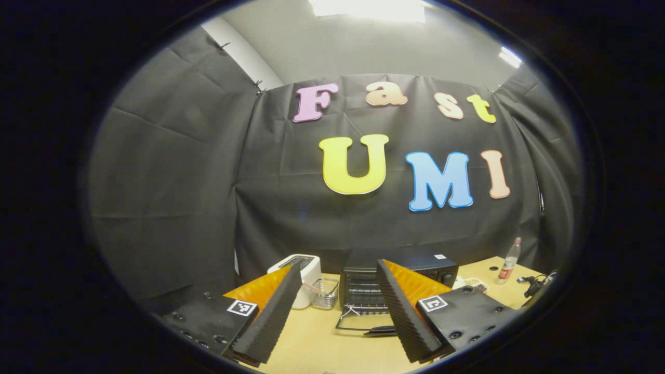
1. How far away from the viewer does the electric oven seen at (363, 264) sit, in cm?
44.9 cm
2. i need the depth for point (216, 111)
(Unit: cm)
69.9 cm
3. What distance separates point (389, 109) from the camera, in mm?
825 mm
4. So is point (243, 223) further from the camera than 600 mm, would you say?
yes
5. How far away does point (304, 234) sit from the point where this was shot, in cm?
79.0 cm
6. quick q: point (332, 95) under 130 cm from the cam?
yes
